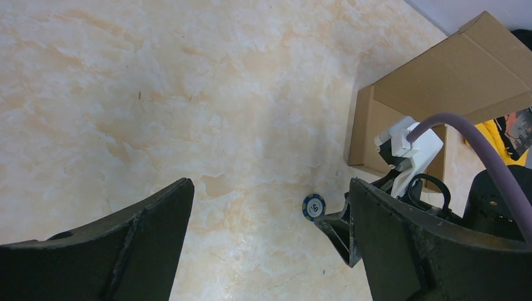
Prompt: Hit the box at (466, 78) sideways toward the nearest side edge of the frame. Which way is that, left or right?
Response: right

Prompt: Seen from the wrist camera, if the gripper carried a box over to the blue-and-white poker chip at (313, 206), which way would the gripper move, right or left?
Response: right

